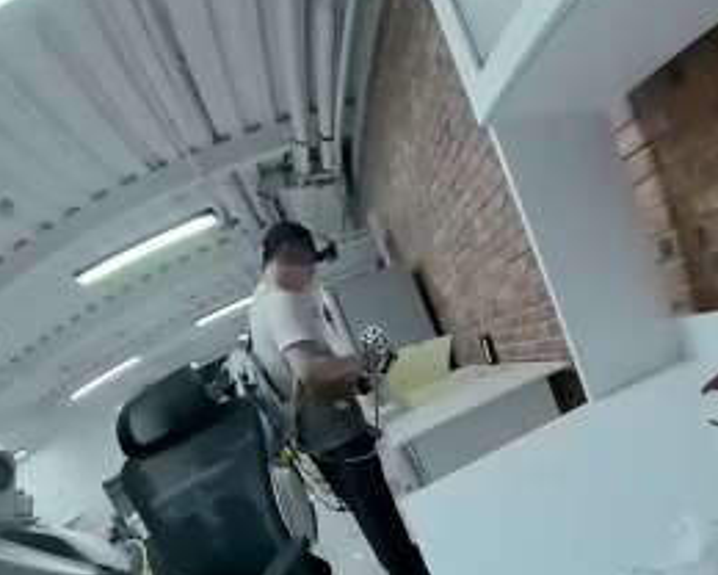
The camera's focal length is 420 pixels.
[request] Identify whichever of the surface at (537, 272) and the surface at (283, 134) lies farther from the camera. Tell me briefly.
[reply] Looks like the surface at (283, 134).
[request] Please report the distance between the lens and the surface at (509, 244). No need to be exact. Tell me briefly.
[reply] Close to 1.4 metres.
[request] Can you tell how much farther the camera is from the surface at (363, 526) than from the surface at (713, 181)? No need to be exact. Tell me briefly.
[reply] Depth difference is 1.0 metres.
[request] Would you say the surface at (197, 391) or the surface at (451, 106) is farther from the camera? Tell me briefly.
[reply] The surface at (451, 106) is more distant.
